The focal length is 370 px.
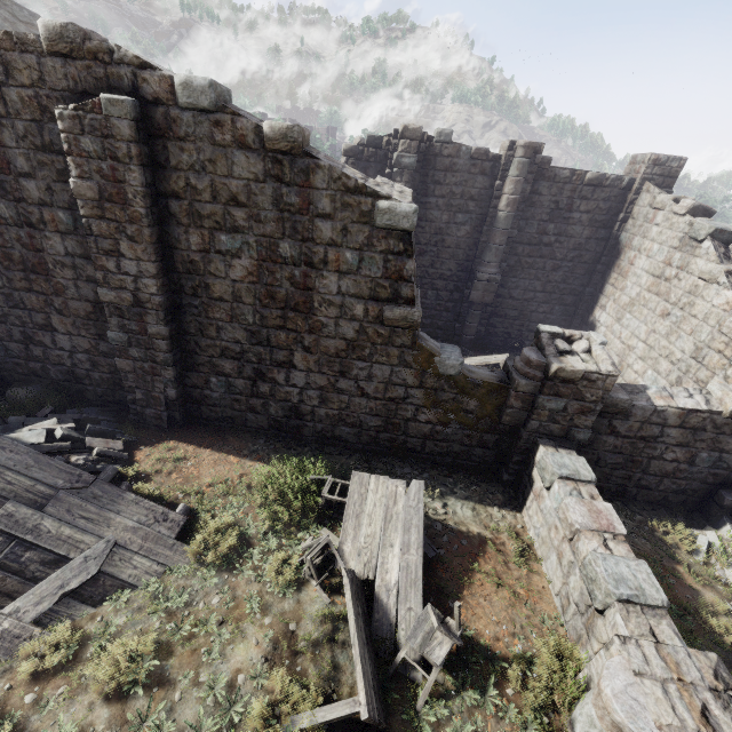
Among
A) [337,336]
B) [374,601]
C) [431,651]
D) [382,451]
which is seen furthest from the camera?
[382,451]

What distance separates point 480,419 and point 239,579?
5.79 metres

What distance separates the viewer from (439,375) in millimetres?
8016

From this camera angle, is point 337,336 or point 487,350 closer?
point 337,336

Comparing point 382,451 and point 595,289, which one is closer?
point 382,451

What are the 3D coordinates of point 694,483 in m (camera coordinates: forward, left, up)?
(8.70, -7.82, -2.79)

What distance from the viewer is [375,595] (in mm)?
5844

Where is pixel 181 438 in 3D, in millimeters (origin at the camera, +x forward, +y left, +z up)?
(8828, 4455, -1752)

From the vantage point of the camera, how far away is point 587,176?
13.8m

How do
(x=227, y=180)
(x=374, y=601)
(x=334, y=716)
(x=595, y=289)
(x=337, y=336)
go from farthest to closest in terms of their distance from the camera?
(x=595, y=289), (x=337, y=336), (x=227, y=180), (x=374, y=601), (x=334, y=716)

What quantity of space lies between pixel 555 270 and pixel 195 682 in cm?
1709

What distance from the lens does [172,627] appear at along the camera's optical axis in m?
5.23

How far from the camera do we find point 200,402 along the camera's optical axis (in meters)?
9.13

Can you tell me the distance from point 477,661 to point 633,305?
12637 millimetres

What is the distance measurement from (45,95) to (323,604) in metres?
9.68

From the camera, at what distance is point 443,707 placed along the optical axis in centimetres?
486

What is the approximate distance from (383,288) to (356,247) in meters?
0.95

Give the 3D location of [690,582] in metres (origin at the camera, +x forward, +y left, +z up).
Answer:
(7.21, -6.38, -4.27)

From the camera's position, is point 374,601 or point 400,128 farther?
point 400,128

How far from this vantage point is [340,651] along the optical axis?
5.30 metres

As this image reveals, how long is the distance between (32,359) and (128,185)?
580 centimetres

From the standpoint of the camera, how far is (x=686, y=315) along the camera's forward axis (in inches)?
417

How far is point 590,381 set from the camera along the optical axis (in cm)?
737
